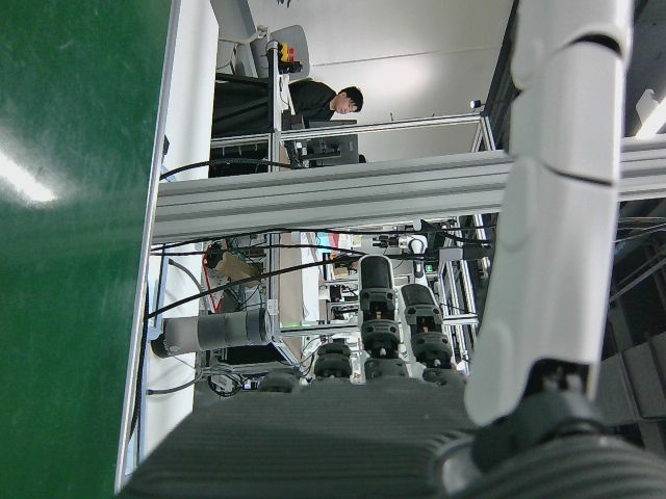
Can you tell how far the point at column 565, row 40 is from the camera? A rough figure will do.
0.14 m
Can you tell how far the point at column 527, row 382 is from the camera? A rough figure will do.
0.09 m
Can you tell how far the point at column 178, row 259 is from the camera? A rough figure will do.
1.01 m
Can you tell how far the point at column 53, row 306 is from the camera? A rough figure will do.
0.24 m
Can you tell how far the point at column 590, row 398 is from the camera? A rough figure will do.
0.09 m
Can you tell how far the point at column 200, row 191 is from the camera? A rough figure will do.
0.52 m
